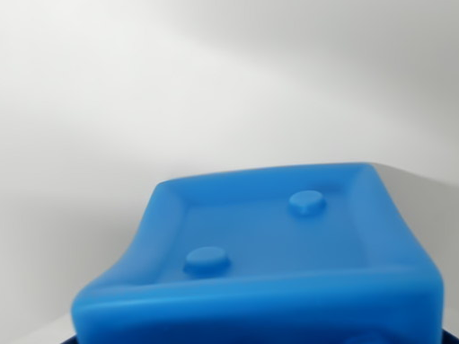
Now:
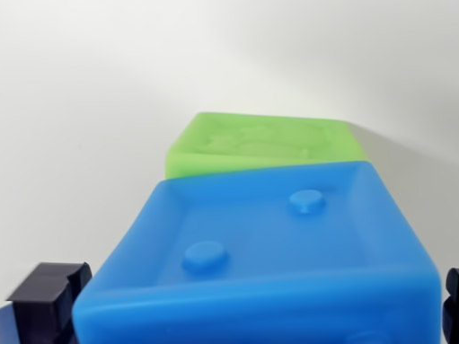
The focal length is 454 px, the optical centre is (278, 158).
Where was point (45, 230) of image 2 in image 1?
out of view
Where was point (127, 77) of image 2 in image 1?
out of view
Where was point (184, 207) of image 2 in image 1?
moved
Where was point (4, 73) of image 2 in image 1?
out of view
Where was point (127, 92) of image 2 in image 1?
out of view
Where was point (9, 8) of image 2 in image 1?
out of view
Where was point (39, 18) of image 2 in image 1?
out of view
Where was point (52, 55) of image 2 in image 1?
out of view
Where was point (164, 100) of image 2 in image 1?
out of view
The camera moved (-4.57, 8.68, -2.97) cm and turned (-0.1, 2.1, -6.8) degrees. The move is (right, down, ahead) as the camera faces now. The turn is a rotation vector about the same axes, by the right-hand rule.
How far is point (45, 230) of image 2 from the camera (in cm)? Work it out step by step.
Same point in image 1: out of view, so can't triangulate
Depth by eye ≈ 17.3 cm
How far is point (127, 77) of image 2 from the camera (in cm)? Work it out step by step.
Same point in image 1: out of view, so can't triangulate
Depth by eye ≈ 15.8 cm
